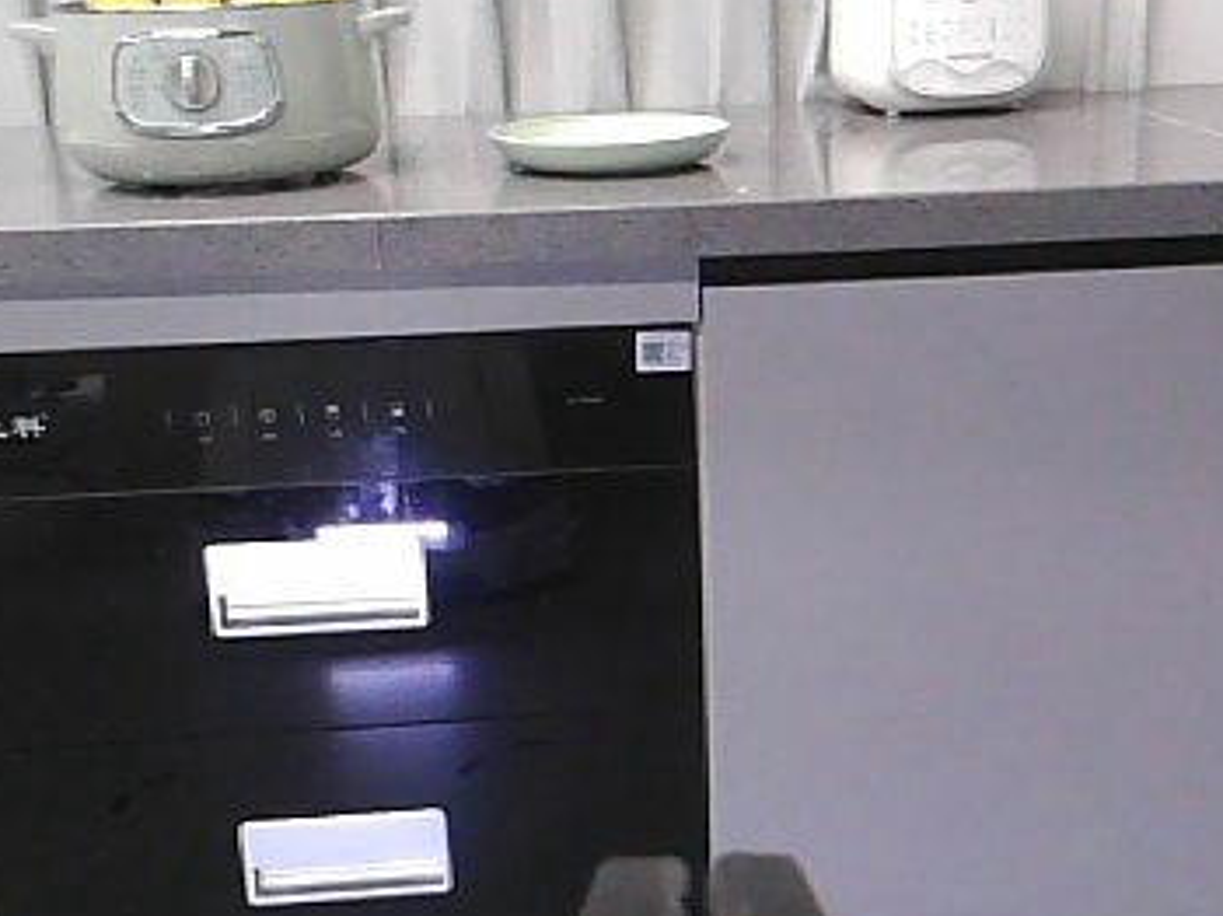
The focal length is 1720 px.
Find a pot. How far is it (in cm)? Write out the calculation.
Position in the image: (169, 96)
Opposite edges: (55, 96), (377, 88)
Apparent size = sqrt((377 - 55)**2 + (96 - 88)**2) = 322 px
Actual size ~ 23.8 cm
Distance = focal length * actual size / apparent size = 1720 * 23.8 / 322 = 127.1 cm
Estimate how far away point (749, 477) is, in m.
1.309
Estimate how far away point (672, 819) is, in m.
1.412
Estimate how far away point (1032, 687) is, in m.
1.389
